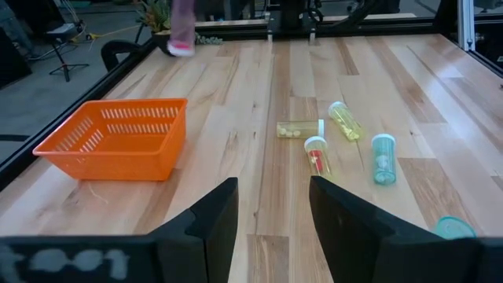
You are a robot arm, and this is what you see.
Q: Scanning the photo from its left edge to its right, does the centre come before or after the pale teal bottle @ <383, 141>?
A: before
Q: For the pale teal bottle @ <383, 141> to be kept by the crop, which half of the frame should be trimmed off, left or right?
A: left
